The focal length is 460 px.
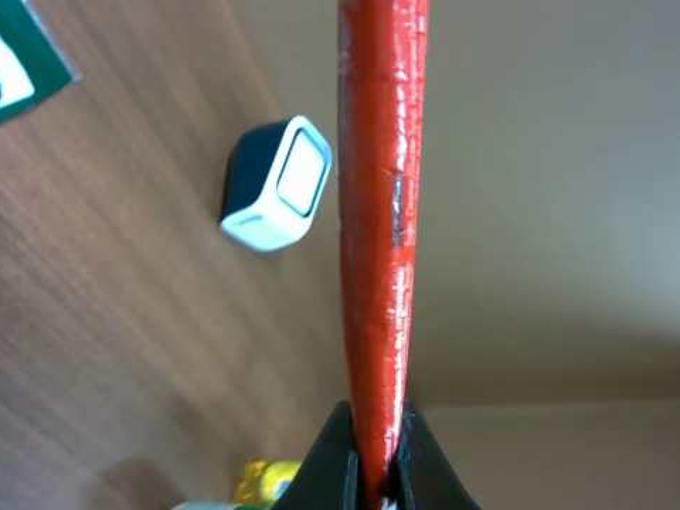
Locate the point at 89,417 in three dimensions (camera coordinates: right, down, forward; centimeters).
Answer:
(-16.7, 10.9, 32.0)

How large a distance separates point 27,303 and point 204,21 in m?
0.350

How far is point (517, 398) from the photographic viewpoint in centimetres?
93.4

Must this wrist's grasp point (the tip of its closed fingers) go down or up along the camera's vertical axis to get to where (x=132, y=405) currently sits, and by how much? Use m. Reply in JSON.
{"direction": "down", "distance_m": 0.077}

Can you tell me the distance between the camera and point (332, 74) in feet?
1.929

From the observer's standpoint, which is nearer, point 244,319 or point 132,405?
point 132,405

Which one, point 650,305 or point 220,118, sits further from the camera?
point 650,305

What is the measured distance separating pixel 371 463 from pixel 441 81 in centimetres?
55.8

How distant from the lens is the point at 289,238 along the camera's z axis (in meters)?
0.510

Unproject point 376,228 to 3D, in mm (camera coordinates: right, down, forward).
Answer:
(5, -4, 63)

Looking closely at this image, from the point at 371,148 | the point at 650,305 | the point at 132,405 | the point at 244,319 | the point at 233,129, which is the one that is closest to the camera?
the point at 371,148

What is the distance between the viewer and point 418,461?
66 millimetres

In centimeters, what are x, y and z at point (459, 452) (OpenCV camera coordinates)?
(24.7, 40.6, 92.3)

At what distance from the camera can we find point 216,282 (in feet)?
1.496

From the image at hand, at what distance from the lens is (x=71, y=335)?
1.039ft

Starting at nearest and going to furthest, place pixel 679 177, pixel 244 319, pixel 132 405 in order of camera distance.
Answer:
1. pixel 132 405
2. pixel 244 319
3. pixel 679 177

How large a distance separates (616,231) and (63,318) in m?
0.675

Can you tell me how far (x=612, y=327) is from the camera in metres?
0.760

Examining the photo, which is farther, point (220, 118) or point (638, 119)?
point (638, 119)

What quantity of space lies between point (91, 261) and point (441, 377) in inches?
29.92

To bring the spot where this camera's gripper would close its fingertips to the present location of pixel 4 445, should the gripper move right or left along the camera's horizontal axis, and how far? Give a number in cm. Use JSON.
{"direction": "left", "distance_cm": 19.5}

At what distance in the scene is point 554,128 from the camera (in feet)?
1.852

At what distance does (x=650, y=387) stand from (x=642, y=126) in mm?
555

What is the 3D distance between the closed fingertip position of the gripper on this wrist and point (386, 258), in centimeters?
4.5

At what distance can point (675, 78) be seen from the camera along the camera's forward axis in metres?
0.498

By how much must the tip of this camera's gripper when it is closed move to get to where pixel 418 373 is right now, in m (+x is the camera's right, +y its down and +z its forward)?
(0.158, 0.212, 0.852)

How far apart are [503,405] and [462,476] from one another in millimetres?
175
